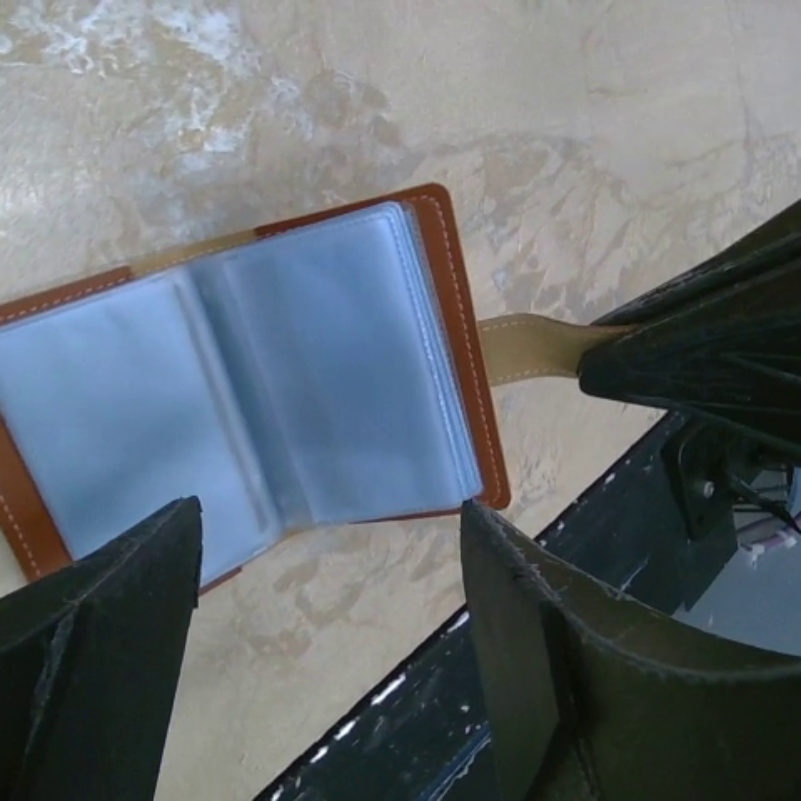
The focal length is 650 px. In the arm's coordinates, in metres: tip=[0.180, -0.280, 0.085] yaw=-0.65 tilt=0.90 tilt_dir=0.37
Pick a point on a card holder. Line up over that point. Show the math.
Card holder: at (389, 312)
Where the gripper would land: (223, 466)
Error right in the image ≈ 0.034 m
Error up in the image ≈ 0.046 m
Image right, in the arm's axes = (cos(yaw), sin(yaw)) = (cos(-0.65), sin(-0.65)) = (0.796, -0.605)
Image up, in the arm's axes = (-sin(yaw), cos(yaw)) = (0.605, 0.796)
Move = error right × image right + error up × image up = 0.034 × (0.796, -0.605) + 0.046 × (0.605, 0.796) = (0.055, 0.016) m
Target = tip + move = (0.180, -0.280) + (0.055, 0.016) = (0.235, -0.264) m
Distance to move = √(0.055² + 0.016²) = 0.057 m
Lined up before the move (within 0.02 m)? 0.057 ≥ 0.02, so no
